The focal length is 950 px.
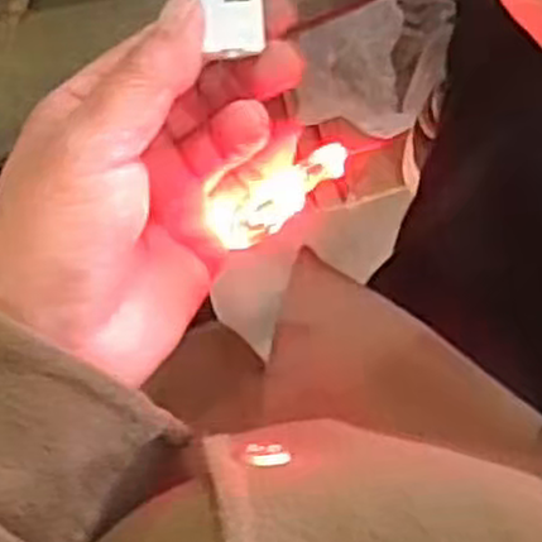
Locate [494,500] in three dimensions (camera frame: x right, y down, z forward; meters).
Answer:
(0.055, 0.056, 0.235)

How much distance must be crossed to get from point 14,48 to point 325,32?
1.286 feet

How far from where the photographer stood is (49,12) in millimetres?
336

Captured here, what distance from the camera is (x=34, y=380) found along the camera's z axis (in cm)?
25.7

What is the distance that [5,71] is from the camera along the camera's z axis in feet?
1.101

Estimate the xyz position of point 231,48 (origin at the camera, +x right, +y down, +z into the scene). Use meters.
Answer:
(-0.012, -0.066, 0.279)

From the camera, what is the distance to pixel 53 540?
27.7 cm

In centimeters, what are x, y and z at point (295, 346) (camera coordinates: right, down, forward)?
(0.9, 3.0, 37.5)

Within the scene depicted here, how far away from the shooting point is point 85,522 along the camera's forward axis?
0.285 metres

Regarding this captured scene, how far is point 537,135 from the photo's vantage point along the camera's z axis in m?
0.423

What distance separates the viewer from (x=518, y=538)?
0.739 feet

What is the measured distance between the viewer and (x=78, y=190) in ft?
0.834

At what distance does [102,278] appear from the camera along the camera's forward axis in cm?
26.2
